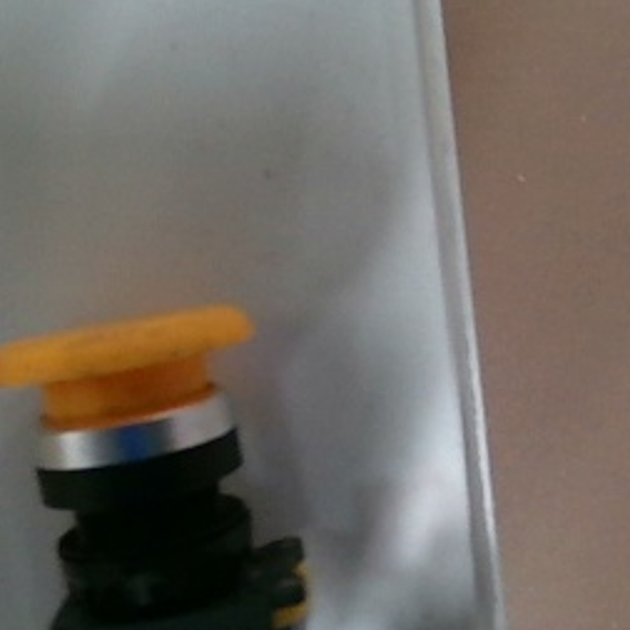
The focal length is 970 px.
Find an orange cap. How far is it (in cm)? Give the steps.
Location: (103, 374)
Edges: (113, 324), (129, 420)
Apparent size = √((129 − 113)² + (420 − 324)²) = 97 px
True size ≈ 1.5 cm
Depth = focal length × true size ÷ apparent size = 970 × 1.5 ÷ 97 = 15.0 cm
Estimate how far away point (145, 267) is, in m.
0.164
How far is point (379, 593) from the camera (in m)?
0.170
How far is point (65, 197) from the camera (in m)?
0.163
